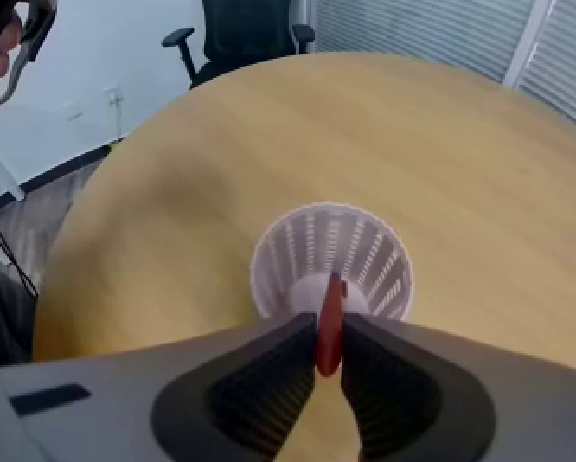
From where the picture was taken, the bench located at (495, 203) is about 267 millimetres away.
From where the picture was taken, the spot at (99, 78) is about 1145 millimetres away.
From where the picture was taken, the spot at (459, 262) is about 232 millimetres away.
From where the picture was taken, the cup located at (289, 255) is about 180 millimetres away.
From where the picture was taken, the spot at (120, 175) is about 323 millimetres away.
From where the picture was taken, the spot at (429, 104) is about 398 millimetres away.
